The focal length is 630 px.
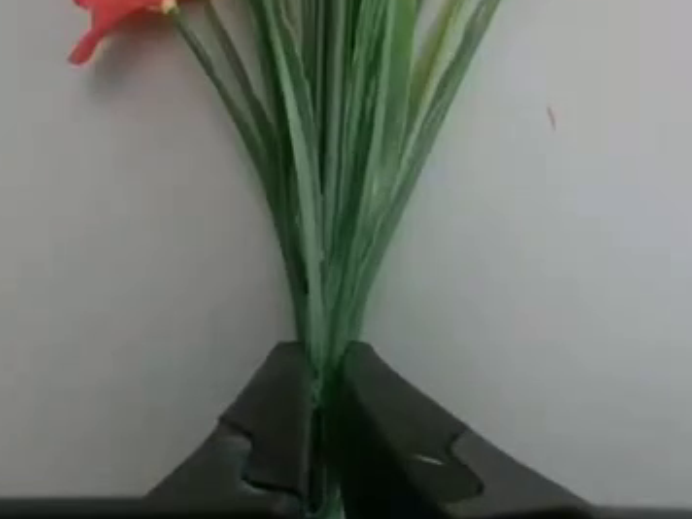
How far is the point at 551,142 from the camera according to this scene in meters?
0.117

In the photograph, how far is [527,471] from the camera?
67 mm

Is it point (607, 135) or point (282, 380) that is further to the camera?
point (607, 135)

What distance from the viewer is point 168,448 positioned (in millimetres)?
110

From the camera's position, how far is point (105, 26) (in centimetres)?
11.3

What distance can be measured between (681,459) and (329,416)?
6.1 cm

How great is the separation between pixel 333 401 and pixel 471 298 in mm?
35

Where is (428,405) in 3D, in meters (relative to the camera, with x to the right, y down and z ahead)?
(0.010, 0.019, 0.082)

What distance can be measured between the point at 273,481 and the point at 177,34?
0.297 feet

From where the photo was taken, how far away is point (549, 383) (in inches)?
4.43

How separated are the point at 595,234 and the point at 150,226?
80 millimetres

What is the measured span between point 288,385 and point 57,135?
0.070m

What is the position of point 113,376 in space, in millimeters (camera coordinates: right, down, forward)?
(-43, 22, 111)

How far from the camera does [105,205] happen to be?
0.375 feet

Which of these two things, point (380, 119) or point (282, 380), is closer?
point (282, 380)

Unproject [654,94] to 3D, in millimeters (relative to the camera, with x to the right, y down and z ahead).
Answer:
(54, -29, 118)

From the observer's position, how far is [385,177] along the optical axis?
0.377 feet

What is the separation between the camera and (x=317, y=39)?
0.115 metres

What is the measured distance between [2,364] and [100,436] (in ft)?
0.076

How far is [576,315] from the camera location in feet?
0.374
